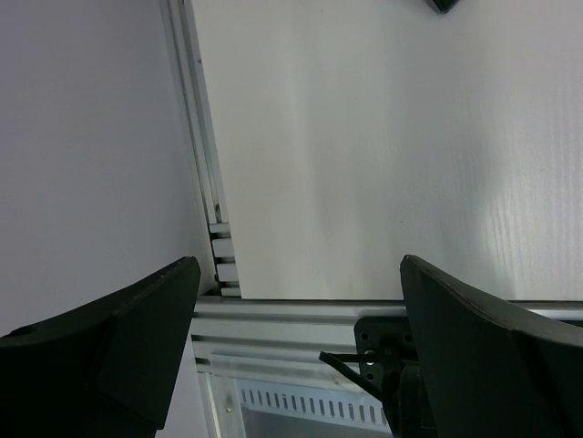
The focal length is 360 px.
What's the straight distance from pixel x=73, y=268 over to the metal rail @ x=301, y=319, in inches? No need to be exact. Somewhere around 9 inches.
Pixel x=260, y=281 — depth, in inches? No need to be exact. Approximately 15 inches.
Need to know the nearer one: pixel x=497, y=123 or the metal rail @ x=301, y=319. Pretty sure it's pixel x=497, y=123.
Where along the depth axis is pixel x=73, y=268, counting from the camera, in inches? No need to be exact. 12 inches or so.
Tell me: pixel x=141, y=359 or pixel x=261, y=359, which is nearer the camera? The closer one is pixel x=141, y=359.
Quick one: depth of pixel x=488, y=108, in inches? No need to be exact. Maybe 10 inches.
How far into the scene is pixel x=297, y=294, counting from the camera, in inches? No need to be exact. About 14 inches from the camera.
